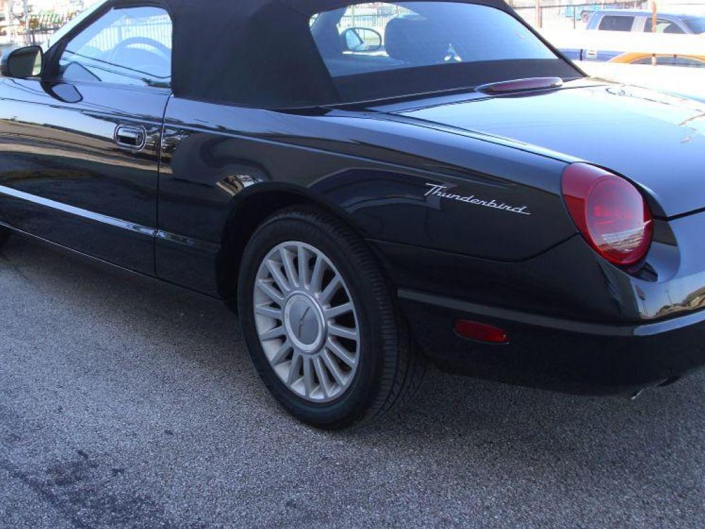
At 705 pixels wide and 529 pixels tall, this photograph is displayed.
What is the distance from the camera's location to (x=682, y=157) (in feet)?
9.12

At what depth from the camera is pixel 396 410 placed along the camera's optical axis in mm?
3111

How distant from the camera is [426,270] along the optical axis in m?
2.74

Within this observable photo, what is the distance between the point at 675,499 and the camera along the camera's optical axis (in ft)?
8.95

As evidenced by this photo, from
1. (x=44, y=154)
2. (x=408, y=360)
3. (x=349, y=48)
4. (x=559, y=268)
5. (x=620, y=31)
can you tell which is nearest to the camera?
(x=559, y=268)

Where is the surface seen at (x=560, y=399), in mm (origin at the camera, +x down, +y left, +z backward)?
(497, -764, -3416)

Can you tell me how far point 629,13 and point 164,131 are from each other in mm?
11784

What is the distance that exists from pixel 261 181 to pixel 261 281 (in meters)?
0.36

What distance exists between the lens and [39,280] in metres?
4.94

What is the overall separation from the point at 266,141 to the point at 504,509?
4.65 feet

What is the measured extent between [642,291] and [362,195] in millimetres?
891

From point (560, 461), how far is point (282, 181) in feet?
4.18

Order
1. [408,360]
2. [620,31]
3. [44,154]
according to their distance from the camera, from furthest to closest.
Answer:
[620,31]
[44,154]
[408,360]

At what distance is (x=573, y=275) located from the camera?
248 centimetres

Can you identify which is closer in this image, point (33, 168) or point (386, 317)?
point (386, 317)

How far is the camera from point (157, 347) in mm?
4000

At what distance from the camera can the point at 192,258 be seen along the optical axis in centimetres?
353

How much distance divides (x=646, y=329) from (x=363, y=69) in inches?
58.3

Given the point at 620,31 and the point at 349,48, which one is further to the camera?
the point at 620,31

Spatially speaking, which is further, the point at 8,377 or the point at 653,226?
the point at 8,377

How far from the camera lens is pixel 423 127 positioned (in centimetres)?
289

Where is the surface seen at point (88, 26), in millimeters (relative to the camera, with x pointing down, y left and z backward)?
(-1068, 1182, -4253)

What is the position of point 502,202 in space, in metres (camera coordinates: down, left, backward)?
(-0.17, -0.41, -2.57)
